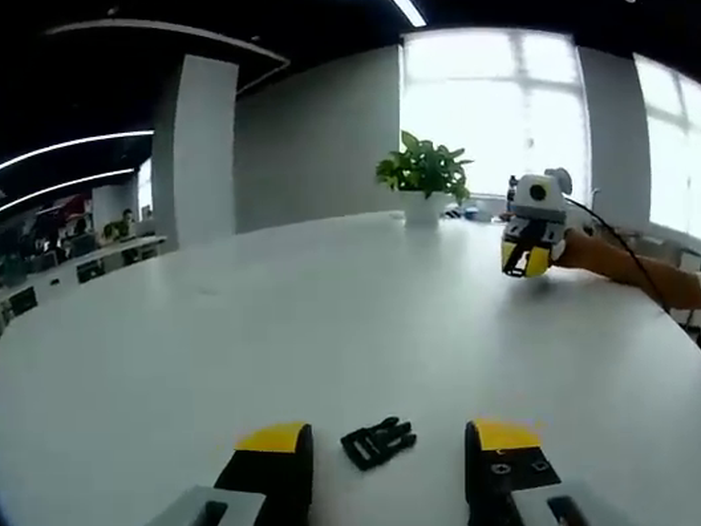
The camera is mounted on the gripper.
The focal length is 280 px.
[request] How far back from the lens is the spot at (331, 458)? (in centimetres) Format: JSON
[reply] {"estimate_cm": 10.0}
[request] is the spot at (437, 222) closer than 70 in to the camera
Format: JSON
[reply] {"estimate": true}
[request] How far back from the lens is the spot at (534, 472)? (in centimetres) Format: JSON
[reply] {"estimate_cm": 5.0}
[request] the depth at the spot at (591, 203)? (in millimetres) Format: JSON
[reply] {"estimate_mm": 1632}
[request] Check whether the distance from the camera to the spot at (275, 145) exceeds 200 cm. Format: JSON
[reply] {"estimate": true}
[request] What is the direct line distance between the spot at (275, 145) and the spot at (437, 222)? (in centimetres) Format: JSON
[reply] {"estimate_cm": 285.1}
